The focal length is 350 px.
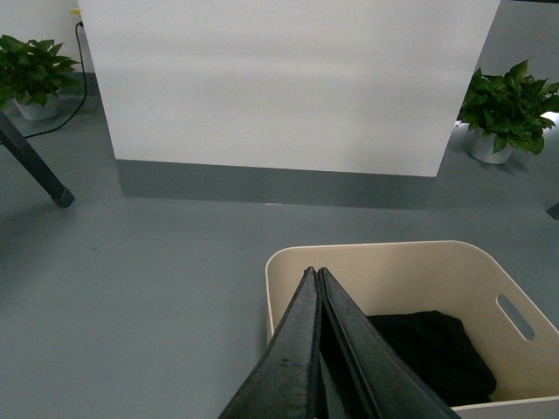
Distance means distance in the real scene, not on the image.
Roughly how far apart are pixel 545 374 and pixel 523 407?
0.11 m

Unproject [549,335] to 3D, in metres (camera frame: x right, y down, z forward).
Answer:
(0.334, 0.149, 0.426)

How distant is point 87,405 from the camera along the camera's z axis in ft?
1.79

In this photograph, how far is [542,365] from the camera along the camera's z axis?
44.3cm

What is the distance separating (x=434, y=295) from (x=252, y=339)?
1.118 ft

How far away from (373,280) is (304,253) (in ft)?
0.48

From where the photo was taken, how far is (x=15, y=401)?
55.0 centimetres

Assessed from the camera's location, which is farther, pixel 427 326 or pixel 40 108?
pixel 40 108

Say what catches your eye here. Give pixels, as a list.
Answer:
- black cable (83, 99)

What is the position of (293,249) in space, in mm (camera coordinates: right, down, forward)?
(20, 50, 500)

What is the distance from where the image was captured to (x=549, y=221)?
1027mm

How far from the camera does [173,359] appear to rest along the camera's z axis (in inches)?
24.22

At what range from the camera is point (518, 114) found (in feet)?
3.90

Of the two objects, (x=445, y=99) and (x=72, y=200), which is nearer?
(x=445, y=99)

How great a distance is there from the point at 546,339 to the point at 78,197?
3.675ft

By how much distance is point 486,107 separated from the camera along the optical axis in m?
1.23

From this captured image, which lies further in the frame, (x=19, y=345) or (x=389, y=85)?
(x=389, y=85)

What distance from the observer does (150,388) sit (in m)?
0.57
